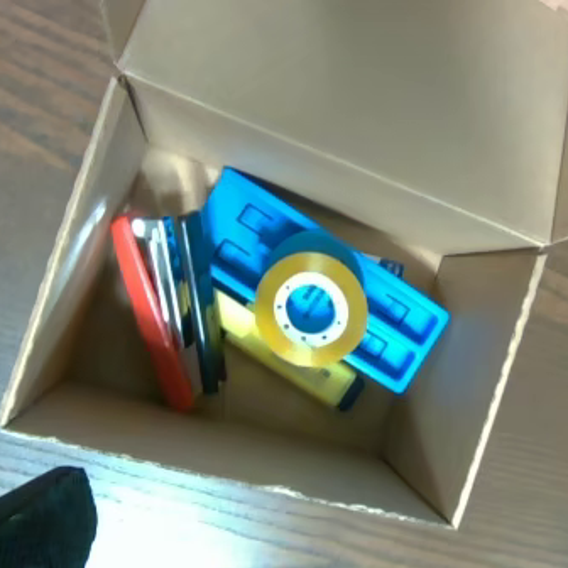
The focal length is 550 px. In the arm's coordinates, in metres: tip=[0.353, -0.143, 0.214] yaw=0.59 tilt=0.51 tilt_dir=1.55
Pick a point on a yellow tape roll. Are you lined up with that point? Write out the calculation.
Yellow tape roll: at (308, 269)
Where the gripper would land: (226, 352)
Offset right in the picture ≈ 0.035 m
Offset up in the picture ≈ 0.043 m
Picture right, in the arm's axes = (cos(yaw), sin(yaw)) = (cos(0.59), sin(0.59)) = (0.831, 0.556)
Picture up, in the arm's axes = (-sin(yaw), cos(yaw)) = (-0.556, 0.831)
Move = offset right × picture right + offset up × picture up = 0.035 × (0.831, 0.556) + 0.043 × (-0.556, 0.831) = (0.005, 0.055) m
Goal = tip + move = (0.353, -0.143) + (0.005, 0.055) = (0.358, -0.088) m
Length of the move = √(0.005² + 0.055²) = 0.055 m
Lined up (within 0.02 m)? 0.055 ≥ 0.02, so no
